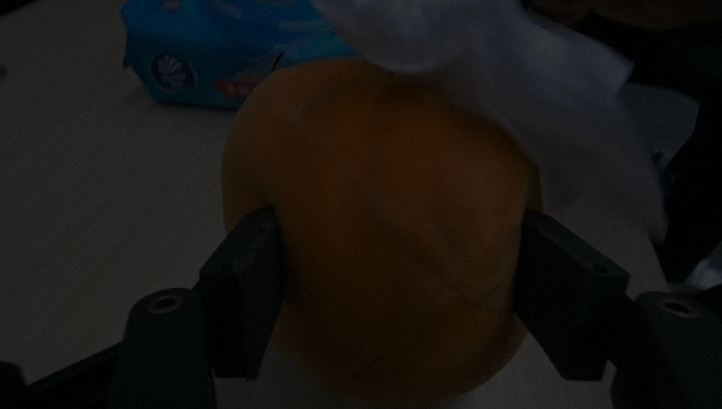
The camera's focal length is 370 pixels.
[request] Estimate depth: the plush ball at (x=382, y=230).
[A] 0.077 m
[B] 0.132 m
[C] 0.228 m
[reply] [A] 0.077 m
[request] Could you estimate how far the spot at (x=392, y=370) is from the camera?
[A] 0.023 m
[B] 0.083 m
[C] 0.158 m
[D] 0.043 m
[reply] [B] 0.083 m
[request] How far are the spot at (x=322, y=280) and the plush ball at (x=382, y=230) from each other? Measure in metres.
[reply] 0.017 m
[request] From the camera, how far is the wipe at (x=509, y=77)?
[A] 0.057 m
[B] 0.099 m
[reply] [B] 0.099 m
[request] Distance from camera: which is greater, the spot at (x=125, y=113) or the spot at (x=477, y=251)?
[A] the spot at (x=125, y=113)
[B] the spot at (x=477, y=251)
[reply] [A] the spot at (x=125, y=113)
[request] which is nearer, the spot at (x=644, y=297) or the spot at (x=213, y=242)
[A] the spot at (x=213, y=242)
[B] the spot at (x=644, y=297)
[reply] [B] the spot at (x=644, y=297)
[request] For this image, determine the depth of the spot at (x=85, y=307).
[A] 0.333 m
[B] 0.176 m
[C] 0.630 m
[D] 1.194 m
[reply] [B] 0.176 m
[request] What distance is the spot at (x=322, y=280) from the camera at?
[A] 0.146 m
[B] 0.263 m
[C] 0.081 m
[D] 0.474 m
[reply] [C] 0.081 m
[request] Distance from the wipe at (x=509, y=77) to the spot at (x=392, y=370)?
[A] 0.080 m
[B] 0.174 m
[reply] [A] 0.080 m
